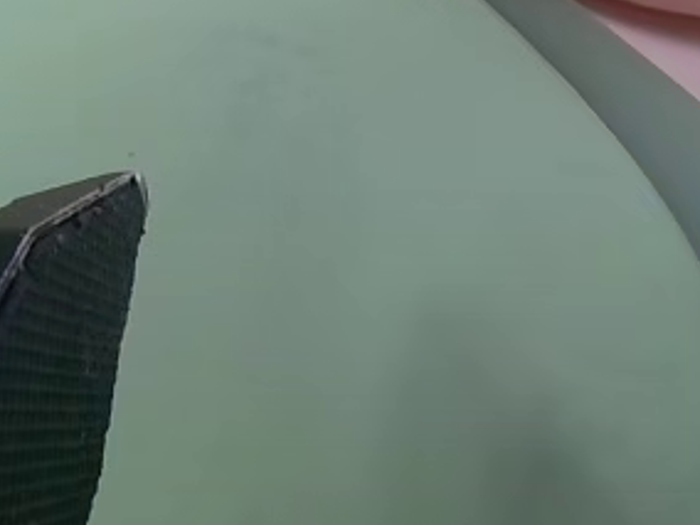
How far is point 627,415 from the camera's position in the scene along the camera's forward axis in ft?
0.540

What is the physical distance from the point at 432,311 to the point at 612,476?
42 mm

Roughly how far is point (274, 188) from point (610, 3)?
0.305 feet

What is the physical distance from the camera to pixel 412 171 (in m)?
0.200

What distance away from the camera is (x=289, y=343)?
0.177 meters

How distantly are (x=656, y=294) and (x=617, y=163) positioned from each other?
0.032 metres

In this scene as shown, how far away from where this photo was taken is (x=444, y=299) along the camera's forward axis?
181 mm

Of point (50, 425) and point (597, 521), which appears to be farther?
point (597, 521)

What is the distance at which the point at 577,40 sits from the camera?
0.712 feet

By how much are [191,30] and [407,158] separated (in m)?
0.067

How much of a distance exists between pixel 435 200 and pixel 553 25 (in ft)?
0.190

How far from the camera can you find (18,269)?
0.074 m

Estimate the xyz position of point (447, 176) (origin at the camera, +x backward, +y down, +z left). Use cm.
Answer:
(-19.9, -1.8, -2.0)

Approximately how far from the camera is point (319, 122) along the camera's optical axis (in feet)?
0.692

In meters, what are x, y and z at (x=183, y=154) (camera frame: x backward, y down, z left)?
(-0.209, -0.024, 0.036)

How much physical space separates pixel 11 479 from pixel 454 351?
111 millimetres

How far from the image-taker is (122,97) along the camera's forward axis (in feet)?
0.723

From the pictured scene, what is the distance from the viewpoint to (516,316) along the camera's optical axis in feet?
0.584

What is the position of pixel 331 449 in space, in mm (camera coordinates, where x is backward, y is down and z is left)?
(-164, 30, 3)
